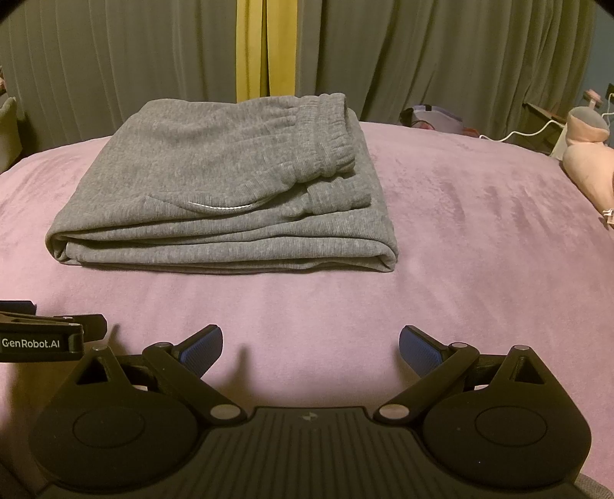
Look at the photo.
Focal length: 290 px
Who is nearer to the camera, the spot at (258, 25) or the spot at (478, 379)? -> the spot at (478, 379)
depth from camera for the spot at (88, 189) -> 177 millimetres
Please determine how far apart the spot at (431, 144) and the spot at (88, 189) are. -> 452 millimetres
